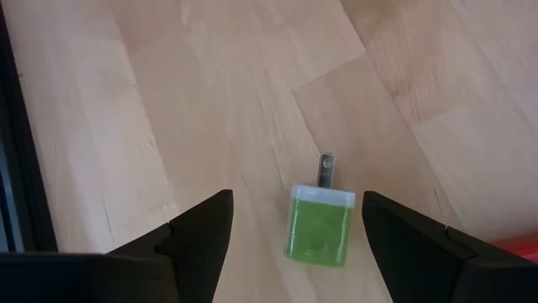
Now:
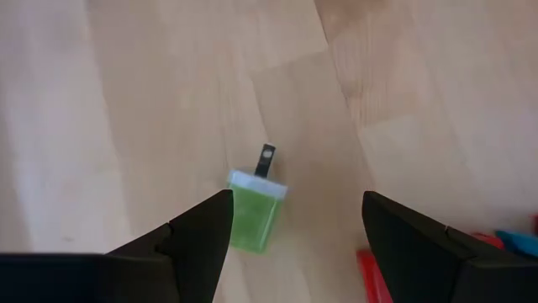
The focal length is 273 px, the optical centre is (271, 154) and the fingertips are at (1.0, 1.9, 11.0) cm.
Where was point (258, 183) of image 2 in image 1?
[324, 194]
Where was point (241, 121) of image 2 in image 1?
[289, 137]
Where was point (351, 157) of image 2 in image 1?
[411, 157]
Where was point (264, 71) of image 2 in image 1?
[304, 85]
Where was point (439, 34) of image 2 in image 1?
[485, 15]
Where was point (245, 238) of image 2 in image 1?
[311, 251]
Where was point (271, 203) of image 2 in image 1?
[341, 213]
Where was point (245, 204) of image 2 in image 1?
[316, 217]
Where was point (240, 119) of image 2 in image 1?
[288, 134]
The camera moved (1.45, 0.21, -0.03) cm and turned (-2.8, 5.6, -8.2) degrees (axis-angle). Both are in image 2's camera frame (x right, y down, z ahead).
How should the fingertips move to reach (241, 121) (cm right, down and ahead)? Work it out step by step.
Match in image 1: (289, 137)
Lens distortion: small
Without the rotation = (289, 137) rotated by (2.8, -5.6, 8.2) degrees = (266, 124)
Parallax in x = 266 - 241 = 25 px
Pixels from centre = 266 - 271 = -5 px
Depth = (focal length * move right - pixels from centre * move ahead) / parallax = (273 * 1.45 - (-5) * (-0.03)) / 25 = (395.85 - 0.15) / 25 = 395.7 / 25 = 15.8 cm
Right of the camera = (x - centre x) * depth / focal length = (241 - 271) * 15.8 / 273 = -1.7 cm
Down from the camera = (y - centre y) * depth / focal length = (121 - 154) * 15.8 / 273 = -1.9 cm
Offset = (right, down, depth) - fingertips = (-1.7, -1.9, 15.8) - (1.0, 1.9, 11.0) = (-2.7, -3.8, 4.8) cm
Between the fingers? no
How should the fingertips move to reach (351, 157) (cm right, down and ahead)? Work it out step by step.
Match in image 1: (411, 157)
Lens distortion: small
Without the rotation = (411, 157) rotated by (2.8, -5.6, 8.2) degrees = (378, 161)
Parallax in x = 378 - 351 = 27 px
Pixels from centre = 378 - 271 = 107 px
Depth = (focal length * move right - pixels from centre * move ahead) / parallax = (273 * 1.45 - 107 * (-0.03)) / 27 = (395.85 - (-3.21)) / 27 = 399.06 / 27 = 14.8 cm
Right of the camera = (x - centre x) * depth / focal length = (351 - 271) * 14.8 / 273 = 4.3 cm
Down from the camera = (y - centre y) * depth / focal length = (157 - 154) * 14.8 / 273 = 0.2 cm
Offset = (right, down, depth) - fingertips = (4.3, 0.2, 14.8) - (1.0, 1.9, 11.0) = (3.3, -1.7, 3.8) cm
Between the fingers? no
